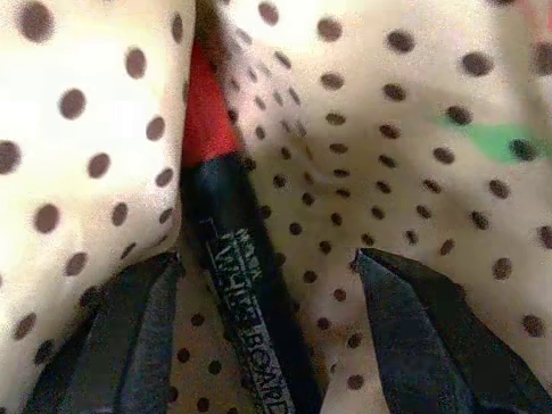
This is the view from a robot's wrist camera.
What's the distance from my viewpoint to point 260,377 in cm? Number only. 11.5
Work out how far point 205,319 is from the camera's viewpoint. (Unit: cm) Number only. 12.3
What's the distance from my viewpoint to point 155,157 in cm? Number only. 8.3
Measure how much further back point 446,152 is relative to point 0,218. (Unit: cm) Number only. 2.7
Is point 125,365 in excess of 5 centimeters from the lens? (Y/N) Y
What depth does the camera see point 167,213 at in cm? Number only. 9.5
